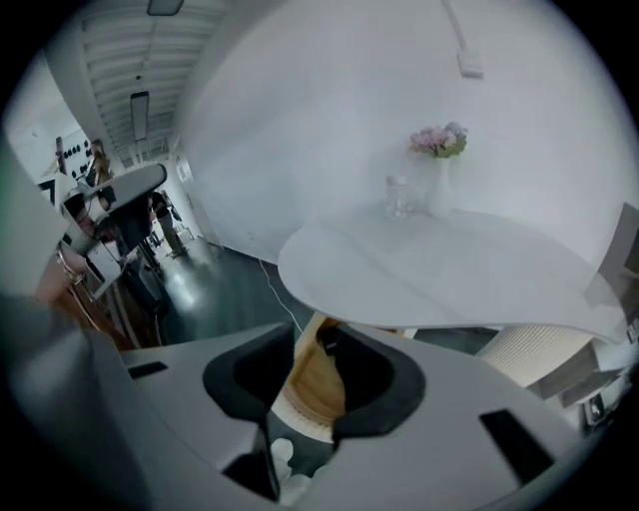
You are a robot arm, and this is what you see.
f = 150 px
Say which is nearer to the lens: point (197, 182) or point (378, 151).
Point (378, 151).
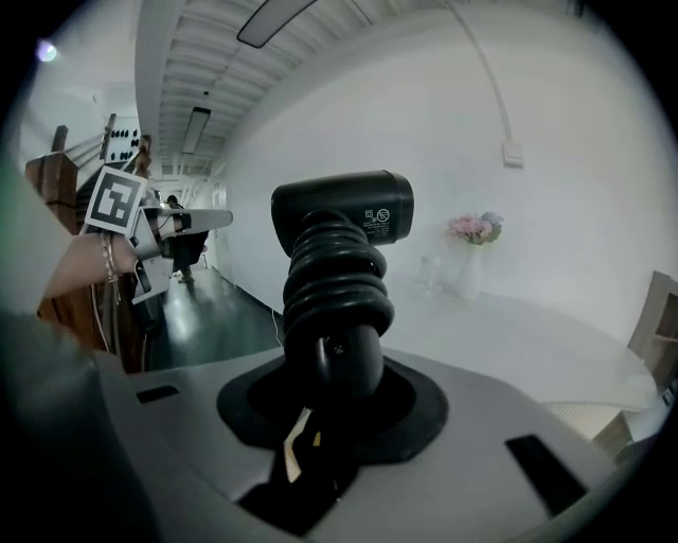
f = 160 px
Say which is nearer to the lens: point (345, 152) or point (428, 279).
Point (428, 279).
